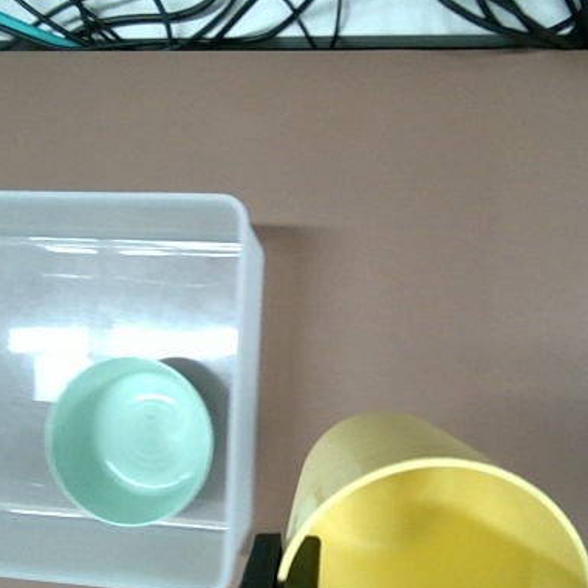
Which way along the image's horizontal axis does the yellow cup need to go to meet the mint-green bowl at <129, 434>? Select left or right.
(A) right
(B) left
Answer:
B
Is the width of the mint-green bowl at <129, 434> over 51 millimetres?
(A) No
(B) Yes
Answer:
B
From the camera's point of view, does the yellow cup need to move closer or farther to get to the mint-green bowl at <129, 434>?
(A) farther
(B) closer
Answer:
A
